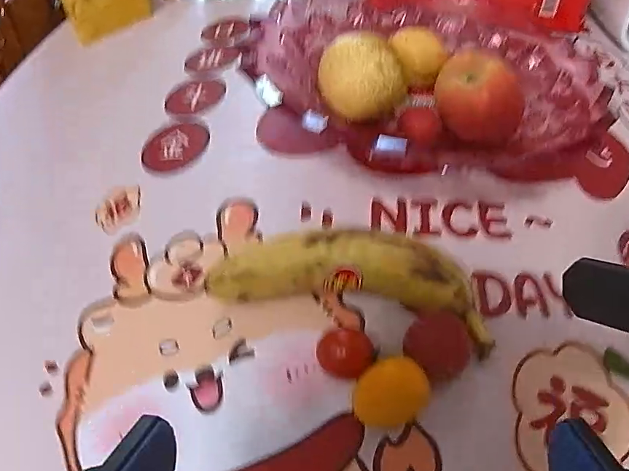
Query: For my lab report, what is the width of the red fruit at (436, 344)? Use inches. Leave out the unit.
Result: 1.3
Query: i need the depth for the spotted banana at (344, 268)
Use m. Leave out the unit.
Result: 0.221
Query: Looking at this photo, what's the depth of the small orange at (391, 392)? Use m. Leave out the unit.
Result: 0.192
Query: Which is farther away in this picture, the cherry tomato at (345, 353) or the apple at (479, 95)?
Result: apple
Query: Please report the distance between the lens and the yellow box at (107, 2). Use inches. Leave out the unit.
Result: 15.2
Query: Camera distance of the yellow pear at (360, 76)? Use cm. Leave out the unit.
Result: 26.8
